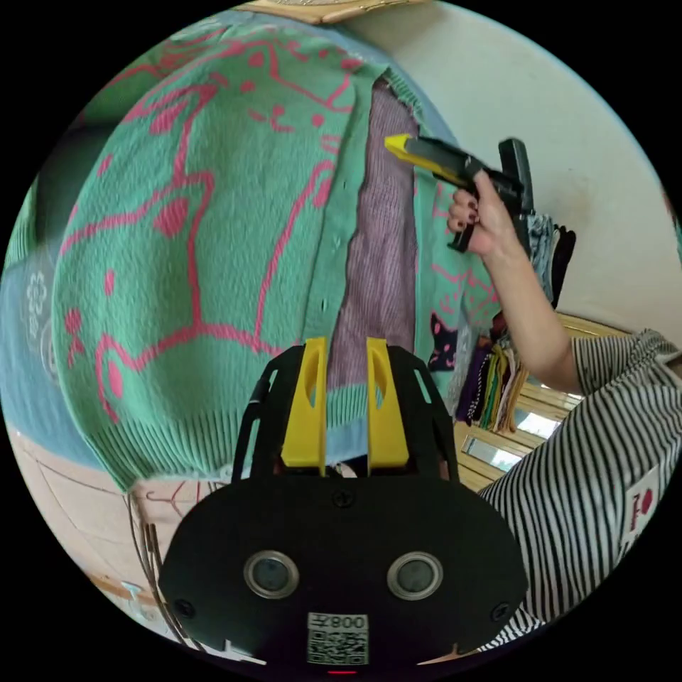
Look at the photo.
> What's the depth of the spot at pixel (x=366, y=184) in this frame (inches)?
Approximately 9.9 in.
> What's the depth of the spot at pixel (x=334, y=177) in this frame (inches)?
Approximately 8.8 in.
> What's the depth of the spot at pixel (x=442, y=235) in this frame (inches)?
Approximately 14.1 in.
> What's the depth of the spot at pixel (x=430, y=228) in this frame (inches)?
Approximately 13.2 in.
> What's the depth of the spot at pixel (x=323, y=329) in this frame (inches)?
Approximately 10.7 in.
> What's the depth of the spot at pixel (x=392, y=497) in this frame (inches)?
Approximately 1.8 in.
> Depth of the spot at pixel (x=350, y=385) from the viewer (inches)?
Approximately 12.3 in.
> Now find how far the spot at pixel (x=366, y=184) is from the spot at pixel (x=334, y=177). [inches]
Approximately 2.3 in.
